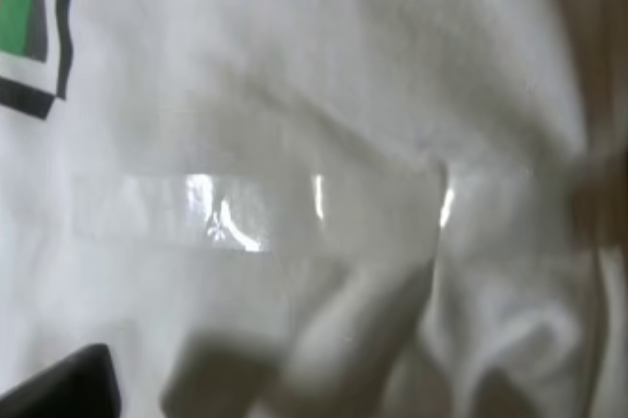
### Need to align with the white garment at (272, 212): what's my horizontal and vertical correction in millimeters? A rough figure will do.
The in-plane displacement between the gripper axis and the white garment amounts to 17 mm to the left and 24 mm up.

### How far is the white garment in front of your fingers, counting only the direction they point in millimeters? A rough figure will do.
The approach-axis offset between the TCP and the white garment is 10 mm.

